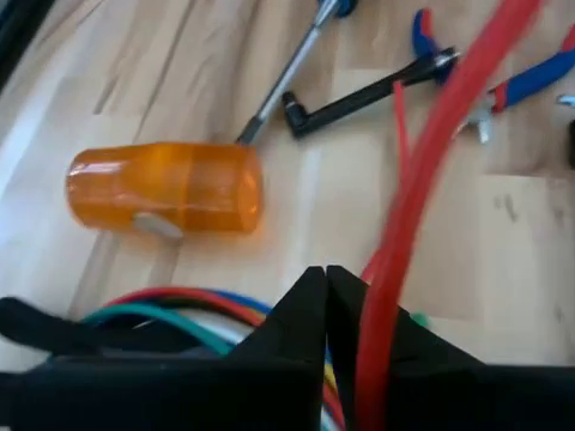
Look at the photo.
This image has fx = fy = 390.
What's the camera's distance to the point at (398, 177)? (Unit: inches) 8.8
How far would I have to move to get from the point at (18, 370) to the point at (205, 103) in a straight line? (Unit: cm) 19.8
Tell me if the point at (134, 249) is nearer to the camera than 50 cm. yes
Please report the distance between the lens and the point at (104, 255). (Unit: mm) 231
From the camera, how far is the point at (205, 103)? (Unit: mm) 272
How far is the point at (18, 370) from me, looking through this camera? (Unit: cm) 20.7
